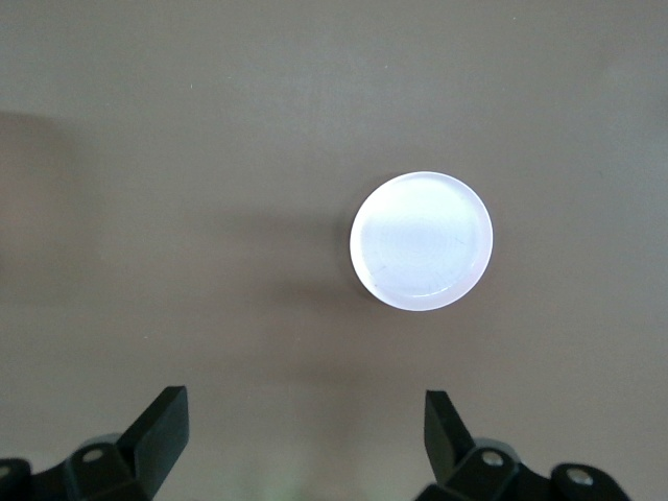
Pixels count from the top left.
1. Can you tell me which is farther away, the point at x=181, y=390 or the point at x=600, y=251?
The point at x=600, y=251
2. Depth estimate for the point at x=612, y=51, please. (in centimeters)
48.8 cm
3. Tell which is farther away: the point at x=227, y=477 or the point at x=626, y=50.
The point at x=227, y=477
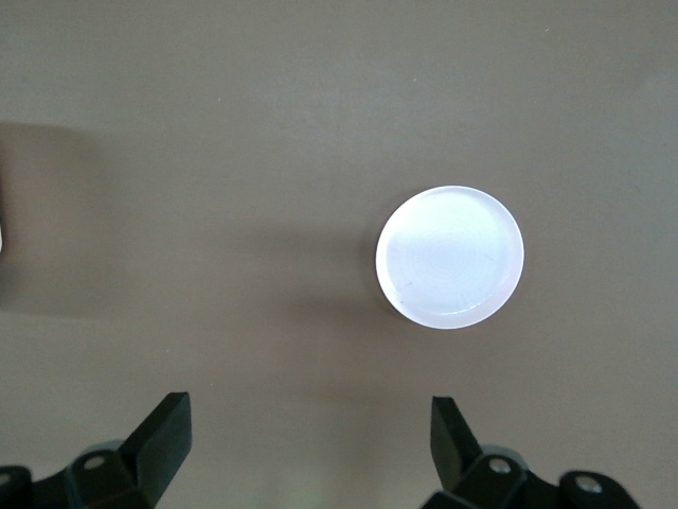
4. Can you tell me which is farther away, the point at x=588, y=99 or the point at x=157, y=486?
The point at x=588, y=99
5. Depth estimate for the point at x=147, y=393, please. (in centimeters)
58.6 cm
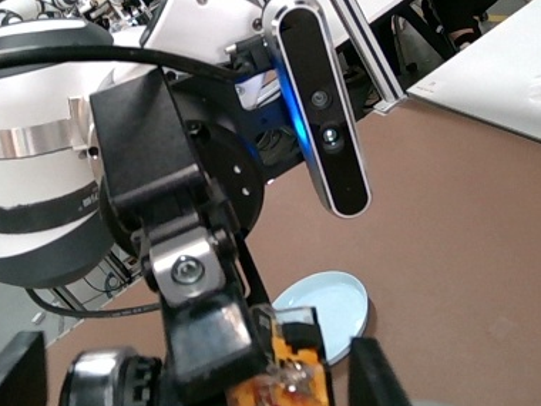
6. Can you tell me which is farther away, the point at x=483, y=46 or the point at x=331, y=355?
The point at x=483, y=46
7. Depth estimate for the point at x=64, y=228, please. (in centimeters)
37.0 cm
